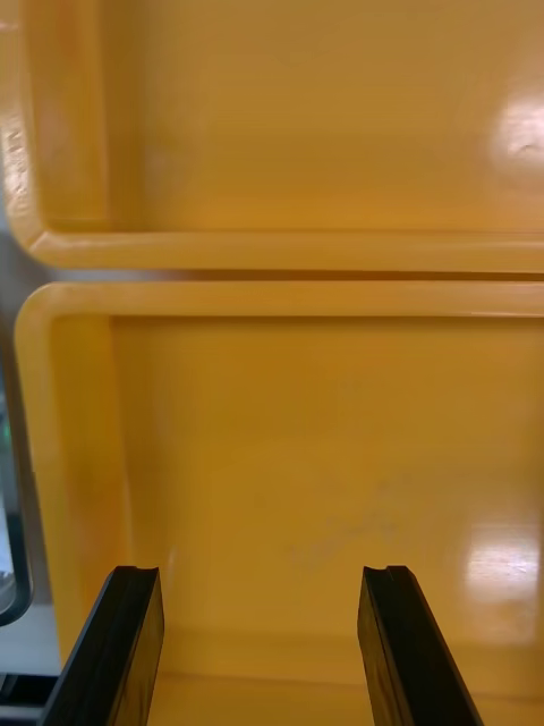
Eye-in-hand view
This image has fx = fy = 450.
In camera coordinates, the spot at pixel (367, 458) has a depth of 27.4 centimeters.
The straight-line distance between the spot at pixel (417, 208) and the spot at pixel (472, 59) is 7.4 centimeters.
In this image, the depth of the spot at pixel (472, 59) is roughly 22.2 centimeters.
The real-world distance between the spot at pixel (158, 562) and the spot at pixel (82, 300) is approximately 19.3 centimeters.
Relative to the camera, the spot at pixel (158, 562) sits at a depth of 30.1 centimeters.
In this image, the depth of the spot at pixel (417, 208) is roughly 23.9 centimeters.
